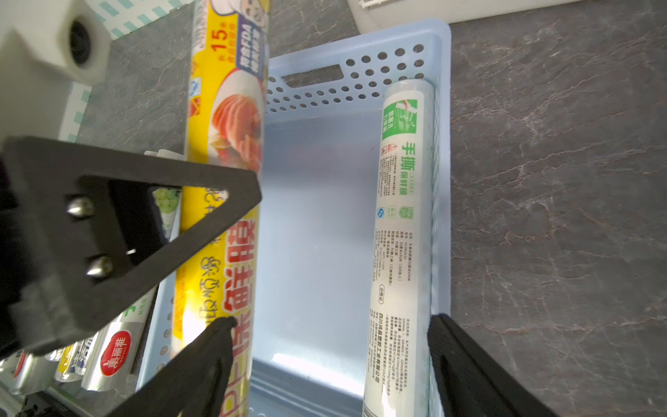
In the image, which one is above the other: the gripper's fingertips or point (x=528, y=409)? the gripper's fingertips
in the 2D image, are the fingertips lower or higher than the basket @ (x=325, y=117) lower
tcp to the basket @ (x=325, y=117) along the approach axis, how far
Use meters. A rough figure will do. 0.25 meters
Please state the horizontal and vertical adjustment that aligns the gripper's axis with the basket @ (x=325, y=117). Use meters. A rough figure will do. left 0.01 meters, up 0.04 meters
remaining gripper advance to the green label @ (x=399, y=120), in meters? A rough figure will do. 0.16 meters
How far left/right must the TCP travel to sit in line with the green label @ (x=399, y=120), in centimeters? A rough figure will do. right 6 centimeters
